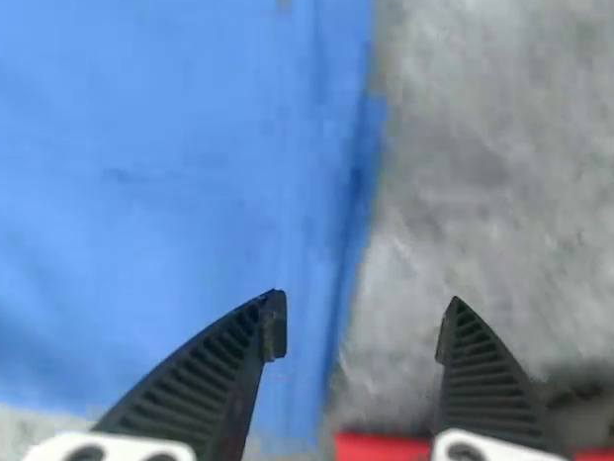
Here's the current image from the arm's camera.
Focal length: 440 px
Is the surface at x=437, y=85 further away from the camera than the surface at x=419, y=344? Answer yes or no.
no
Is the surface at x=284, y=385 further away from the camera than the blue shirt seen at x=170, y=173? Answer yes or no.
yes
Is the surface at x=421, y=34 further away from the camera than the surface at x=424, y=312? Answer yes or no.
no
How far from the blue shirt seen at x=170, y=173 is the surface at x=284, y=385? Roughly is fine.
around 9 centimeters
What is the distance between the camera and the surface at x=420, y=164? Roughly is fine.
around 15 centimeters
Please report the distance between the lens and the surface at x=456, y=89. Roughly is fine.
around 14 centimeters
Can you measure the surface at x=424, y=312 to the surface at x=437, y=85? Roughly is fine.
around 8 centimeters
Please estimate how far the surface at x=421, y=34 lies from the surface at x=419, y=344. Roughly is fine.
around 11 centimeters
